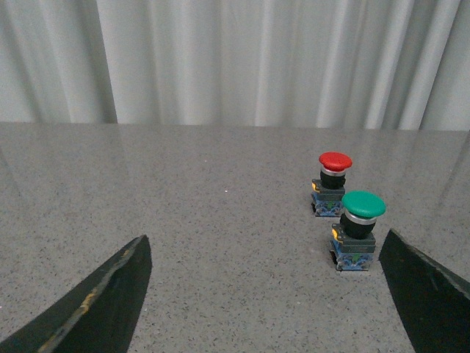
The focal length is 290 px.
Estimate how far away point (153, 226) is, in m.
0.35
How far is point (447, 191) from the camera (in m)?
0.43
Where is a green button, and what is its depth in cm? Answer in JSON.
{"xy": [363, 204], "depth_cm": 26.1}
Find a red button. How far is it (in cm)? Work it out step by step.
Pixel: (333, 161)
Opposite edges: (320, 161), (352, 161)
Size in pixels = 352 - 320 = 32 px
True size: about 3.6 cm
Distance from the camera = focal length * true size / size in pixels = 290 * 3.6 / 32 = 32.6 cm
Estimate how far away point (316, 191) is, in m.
0.36
